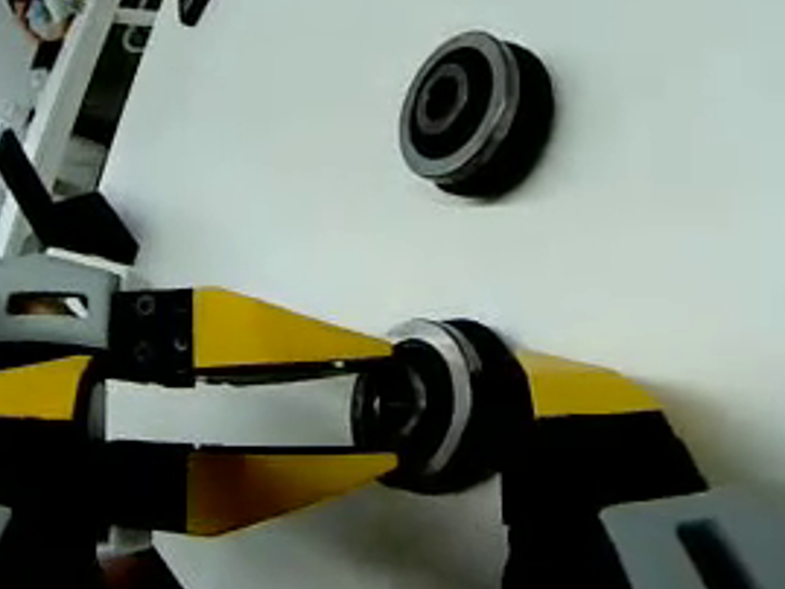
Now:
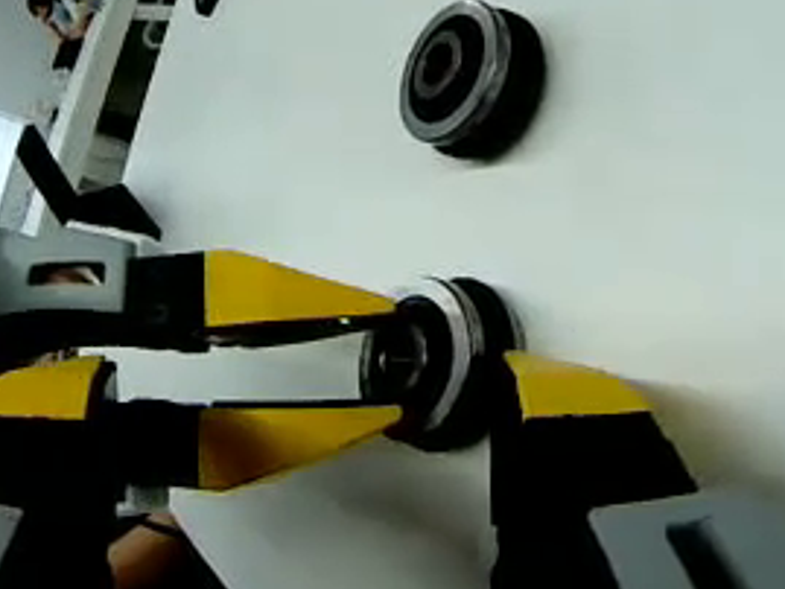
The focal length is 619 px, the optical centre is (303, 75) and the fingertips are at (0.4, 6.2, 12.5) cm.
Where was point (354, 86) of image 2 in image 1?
[348, 113]
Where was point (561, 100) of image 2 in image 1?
[568, 135]
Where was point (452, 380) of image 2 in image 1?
[452, 428]
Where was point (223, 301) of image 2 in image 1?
[212, 341]
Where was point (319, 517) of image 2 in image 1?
[311, 560]
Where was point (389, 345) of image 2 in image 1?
[385, 388]
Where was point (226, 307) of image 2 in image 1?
[215, 348]
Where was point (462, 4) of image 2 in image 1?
[468, 36]
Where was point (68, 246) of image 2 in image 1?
[48, 275]
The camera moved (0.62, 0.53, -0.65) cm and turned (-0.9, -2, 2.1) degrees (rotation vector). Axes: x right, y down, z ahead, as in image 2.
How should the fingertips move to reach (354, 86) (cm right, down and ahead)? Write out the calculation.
Match in image 1: (348, 113)
Lens distortion: small
With the camera's turn undone = (348, 113) rotated by (0.9, 2, -2.1) degrees = (371, 101)
Parallax in x = 371 - 354 = 17 px
Pixels from centre = 371 - 303 = 68 px
Depth = (focal length * move right - pixels from centre * move ahead) / parallax = (619 * 0.62 - 68 * (-0.65)) / 17 = (383.78 - (-44.2)) / 17 = 427.98 / 17 = 25.2 cm
Right of the camera = (x - centre x) * depth / focal length = (354 - 303) * 25.2 / 619 = 2.1 cm
Down from the camera = (y - centre y) * depth / focal length = (86 - 75) * 25.2 / 619 = 0.4 cm
Offset = (right, down, depth) - fingertips = (2.1, 0.4, 25.2) - (0.4, 6.2, 12.5) = (1.7, -5.8, 12.7) cm
Would the fingertips close on that exact spot? no
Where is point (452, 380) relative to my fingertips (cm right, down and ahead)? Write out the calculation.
Match in image 1: (452, 428)
Lens distortion: too large to triangulate
Estimated depth ≈ 11.8 cm
Right of the camera ≈ 3.2 cm
Down from the camera ≈ 6.5 cm
Offset = (right, down, depth) - fingertips = (3.2, 6.5, 11.8) - (0.4, 6.2, 12.5) = (2.8, 0.3, -0.7) cm
Would the fingertips close on that exact spot? maybe
